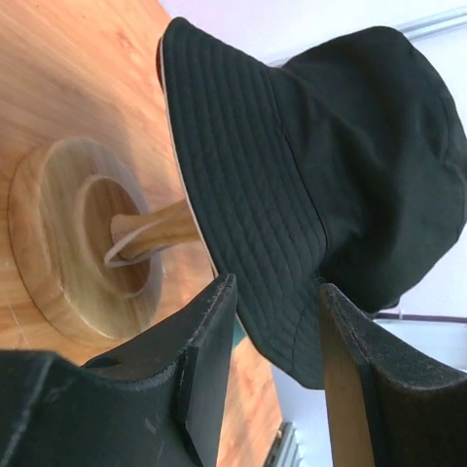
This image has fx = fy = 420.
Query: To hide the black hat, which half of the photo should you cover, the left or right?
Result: right
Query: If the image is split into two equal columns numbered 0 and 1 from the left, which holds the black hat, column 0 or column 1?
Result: column 1
